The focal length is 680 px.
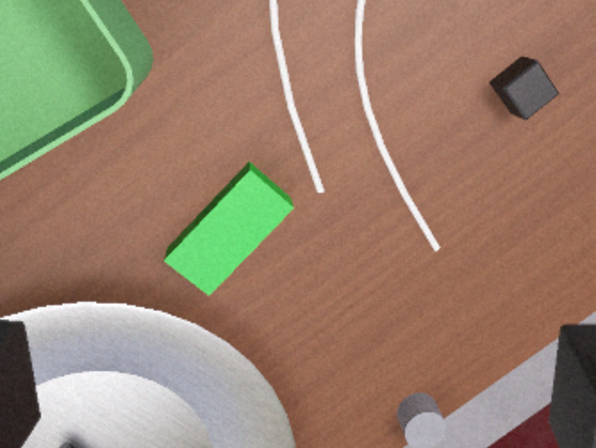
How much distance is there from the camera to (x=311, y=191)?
41.9cm

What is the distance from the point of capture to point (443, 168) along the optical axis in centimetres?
42.2

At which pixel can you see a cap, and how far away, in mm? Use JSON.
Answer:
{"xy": [422, 422], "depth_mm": 458}

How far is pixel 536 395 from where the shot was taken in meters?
0.489

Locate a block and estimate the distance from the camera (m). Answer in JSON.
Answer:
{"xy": [229, 229], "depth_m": 0.401}

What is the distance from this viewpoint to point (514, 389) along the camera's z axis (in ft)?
1.593

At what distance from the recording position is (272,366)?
1.504 feet

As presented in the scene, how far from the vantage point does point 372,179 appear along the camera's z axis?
420mm

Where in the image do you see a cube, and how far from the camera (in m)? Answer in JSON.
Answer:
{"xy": [523, 88], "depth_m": 0.383}

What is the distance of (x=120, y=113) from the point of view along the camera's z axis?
39.2cm
